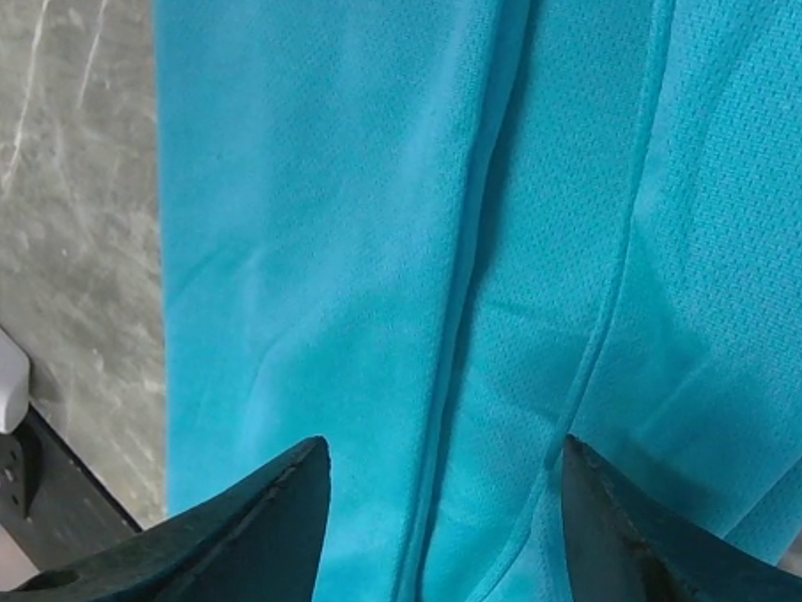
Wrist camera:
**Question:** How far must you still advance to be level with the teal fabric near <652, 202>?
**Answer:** The teal fabric near <652, 202> is 1.7 cm ahead.

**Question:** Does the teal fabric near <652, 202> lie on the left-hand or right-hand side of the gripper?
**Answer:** Right for the teal fabric near <652, 202>.

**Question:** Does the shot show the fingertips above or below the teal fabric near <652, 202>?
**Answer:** The fingertips appear below the teal fabric near <652, 202> in the shot.

